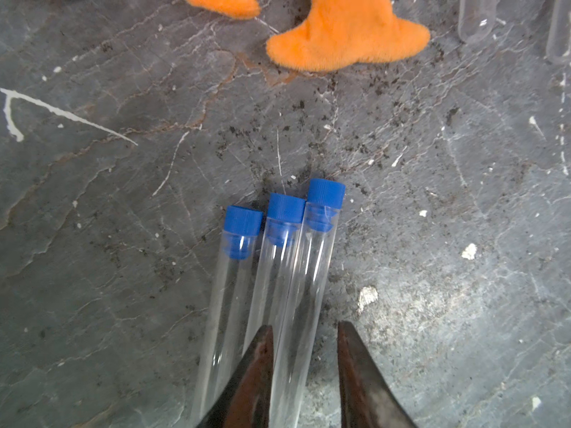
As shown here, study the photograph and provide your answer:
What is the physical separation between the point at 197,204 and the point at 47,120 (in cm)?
8.1

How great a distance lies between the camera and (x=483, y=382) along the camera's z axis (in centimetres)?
10.7

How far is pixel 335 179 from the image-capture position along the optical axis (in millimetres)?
112

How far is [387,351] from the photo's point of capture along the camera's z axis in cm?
11.1

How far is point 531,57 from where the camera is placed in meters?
0.101

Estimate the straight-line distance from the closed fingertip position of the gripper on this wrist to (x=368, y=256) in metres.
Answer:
0.044

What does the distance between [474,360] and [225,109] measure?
0.161 meters

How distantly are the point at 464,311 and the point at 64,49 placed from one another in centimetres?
22.3

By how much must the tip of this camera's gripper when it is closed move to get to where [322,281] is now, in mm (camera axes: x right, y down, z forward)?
(10, -17, 15)

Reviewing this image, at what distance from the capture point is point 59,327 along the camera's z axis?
0.124 m

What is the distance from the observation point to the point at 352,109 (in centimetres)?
11.0

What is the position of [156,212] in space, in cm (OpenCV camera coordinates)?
(-6.0, -0.1, 11.9)

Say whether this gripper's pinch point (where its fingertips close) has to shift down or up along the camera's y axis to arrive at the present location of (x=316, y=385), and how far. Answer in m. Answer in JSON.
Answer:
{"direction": "down", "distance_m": 0.028}

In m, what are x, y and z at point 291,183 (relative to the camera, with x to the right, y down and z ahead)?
(0.003, -0.014, 0.113)

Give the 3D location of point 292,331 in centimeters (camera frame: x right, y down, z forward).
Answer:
(0.4, 5.1, 11.4)

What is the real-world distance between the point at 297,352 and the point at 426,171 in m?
0.100

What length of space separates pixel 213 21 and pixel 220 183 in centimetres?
7.3

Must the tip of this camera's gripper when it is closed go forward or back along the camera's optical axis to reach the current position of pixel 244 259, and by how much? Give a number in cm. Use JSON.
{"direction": "forward", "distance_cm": 1.8}

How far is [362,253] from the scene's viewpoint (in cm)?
11.1

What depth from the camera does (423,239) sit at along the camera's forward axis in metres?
0.108

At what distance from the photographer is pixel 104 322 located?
122mm

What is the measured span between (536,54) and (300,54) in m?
0.114
